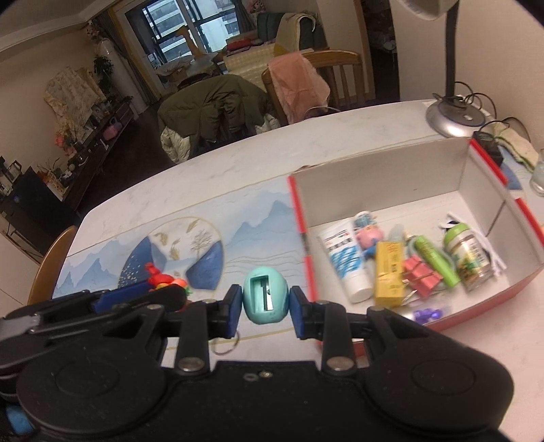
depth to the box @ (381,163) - 30.6 centimeters.
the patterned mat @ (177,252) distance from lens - 45.5 centimeters.
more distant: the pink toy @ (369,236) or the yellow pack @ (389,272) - The pink toy.
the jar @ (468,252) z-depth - 24.0 centimeters.
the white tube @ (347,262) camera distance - 30.8 centimeters.
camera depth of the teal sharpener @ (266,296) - 14.2 centimeters.
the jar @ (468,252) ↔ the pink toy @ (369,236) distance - 13.7 centimeters.
